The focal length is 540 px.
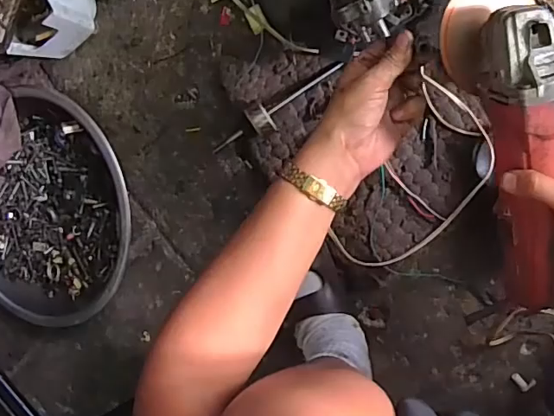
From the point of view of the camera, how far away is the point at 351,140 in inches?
15.77

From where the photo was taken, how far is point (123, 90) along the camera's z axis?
0.677m

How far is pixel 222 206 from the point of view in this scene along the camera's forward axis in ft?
2.223

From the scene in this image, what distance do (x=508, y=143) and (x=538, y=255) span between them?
10.4 centimetres

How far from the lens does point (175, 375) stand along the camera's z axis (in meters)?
0.370

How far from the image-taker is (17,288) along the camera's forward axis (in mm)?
694

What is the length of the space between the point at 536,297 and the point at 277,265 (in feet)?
0.745

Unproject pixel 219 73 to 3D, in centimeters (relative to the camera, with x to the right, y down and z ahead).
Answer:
(-7.5, -16.3, 65.1)

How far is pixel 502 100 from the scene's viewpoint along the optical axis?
0.356 m

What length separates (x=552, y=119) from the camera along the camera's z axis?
13.50 inches

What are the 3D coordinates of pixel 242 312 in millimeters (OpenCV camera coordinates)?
(-27, 76, 387)

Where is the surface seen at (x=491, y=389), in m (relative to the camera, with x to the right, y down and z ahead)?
(0.280, 0.261, 0.669)

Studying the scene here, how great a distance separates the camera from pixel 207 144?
2.194 ft

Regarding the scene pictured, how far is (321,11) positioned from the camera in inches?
23.16
